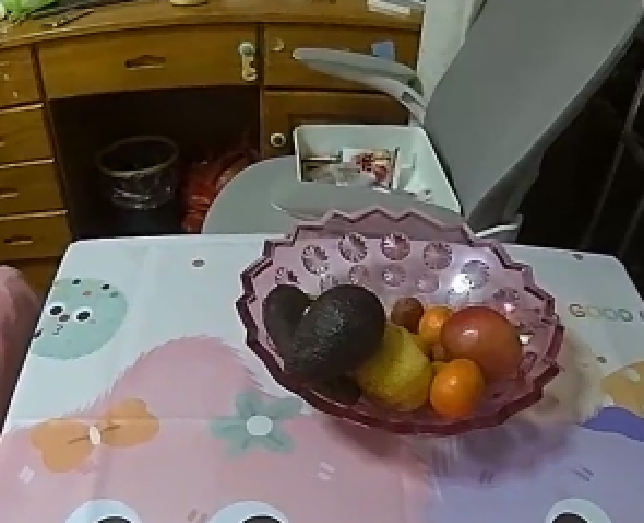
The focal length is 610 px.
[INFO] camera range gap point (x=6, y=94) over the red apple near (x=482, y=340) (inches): 31.4
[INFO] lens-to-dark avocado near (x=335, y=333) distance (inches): 16.5
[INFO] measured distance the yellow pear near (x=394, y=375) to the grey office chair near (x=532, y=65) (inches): 22.4
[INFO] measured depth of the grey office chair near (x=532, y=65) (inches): 31.5
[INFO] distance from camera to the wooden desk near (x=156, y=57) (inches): 49.9
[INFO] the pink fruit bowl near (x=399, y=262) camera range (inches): 24.2
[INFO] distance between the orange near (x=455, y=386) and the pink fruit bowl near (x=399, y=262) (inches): 7.9
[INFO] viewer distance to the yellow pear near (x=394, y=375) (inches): 17.4
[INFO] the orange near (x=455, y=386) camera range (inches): 17.2
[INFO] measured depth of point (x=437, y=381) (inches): 17.5
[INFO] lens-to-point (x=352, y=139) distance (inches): 46.2
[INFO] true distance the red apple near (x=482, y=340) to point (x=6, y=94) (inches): 49.7
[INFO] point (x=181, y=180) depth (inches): 68.8
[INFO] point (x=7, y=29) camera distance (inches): 49.0
